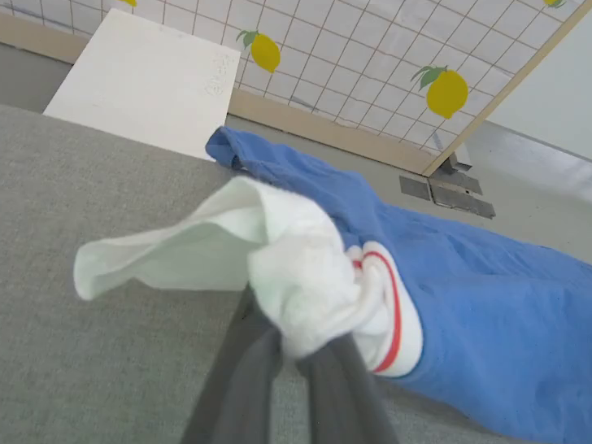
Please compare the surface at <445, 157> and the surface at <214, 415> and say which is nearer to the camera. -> the surface at <214, 415>
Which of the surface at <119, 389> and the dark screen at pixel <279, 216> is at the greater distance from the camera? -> not visible
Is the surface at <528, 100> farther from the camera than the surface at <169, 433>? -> yes
